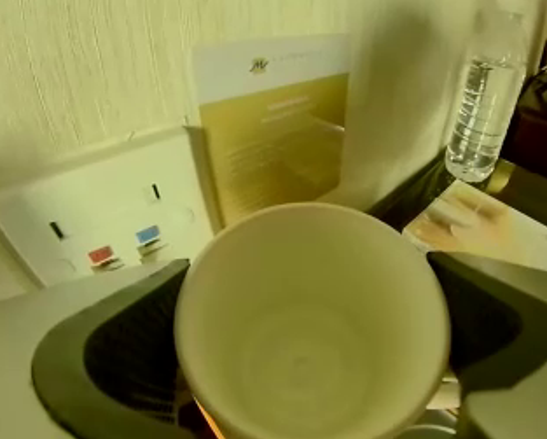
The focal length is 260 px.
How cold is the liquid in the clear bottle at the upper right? I can't tell how cold it is from a photo.
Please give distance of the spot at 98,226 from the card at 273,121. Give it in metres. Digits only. 0.10
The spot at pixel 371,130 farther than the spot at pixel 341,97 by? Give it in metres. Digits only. 0.04
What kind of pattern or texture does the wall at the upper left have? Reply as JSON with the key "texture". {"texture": "fine vertical streaks"}
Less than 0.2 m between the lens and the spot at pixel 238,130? Yes.
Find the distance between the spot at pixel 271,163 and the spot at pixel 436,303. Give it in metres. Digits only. 0.11
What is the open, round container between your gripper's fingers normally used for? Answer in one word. Drinking
